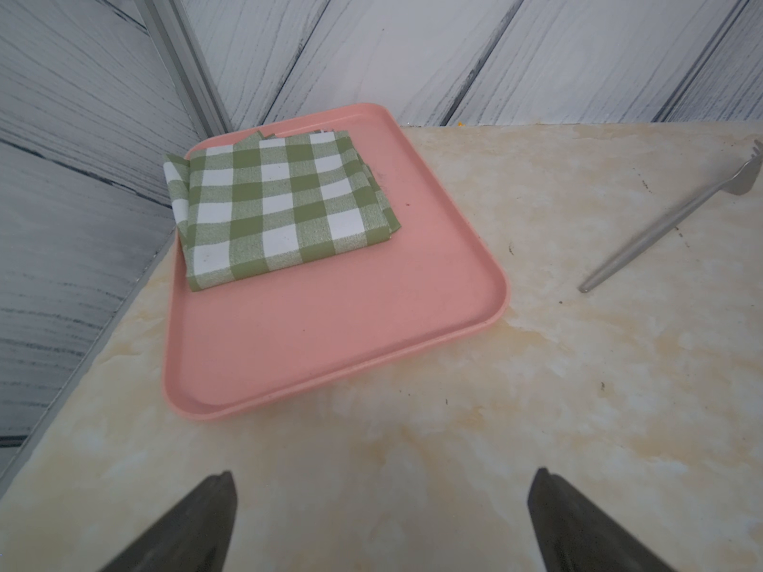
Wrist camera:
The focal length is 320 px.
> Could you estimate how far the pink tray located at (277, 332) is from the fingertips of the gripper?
12.9 centimetres
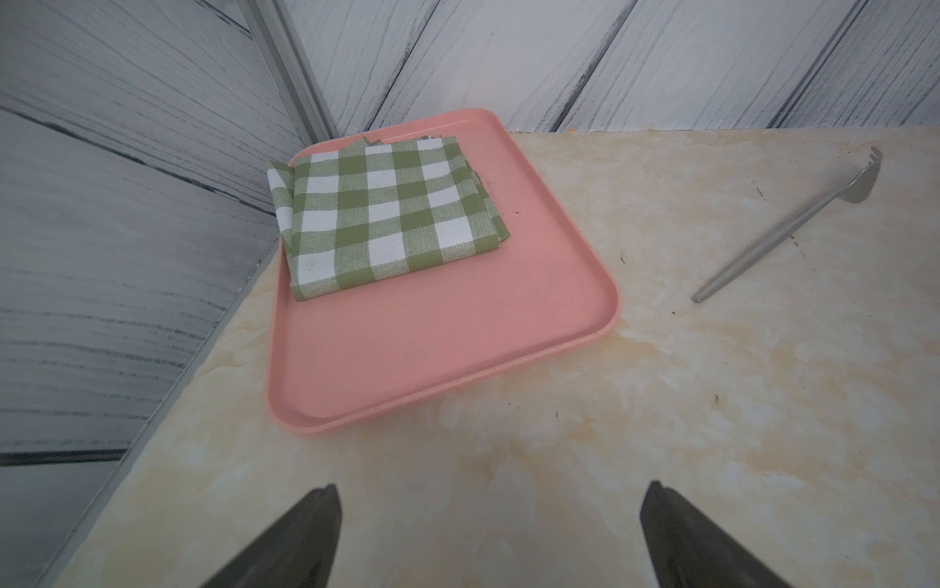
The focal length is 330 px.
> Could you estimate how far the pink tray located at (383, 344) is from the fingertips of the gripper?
12.9 centimetres
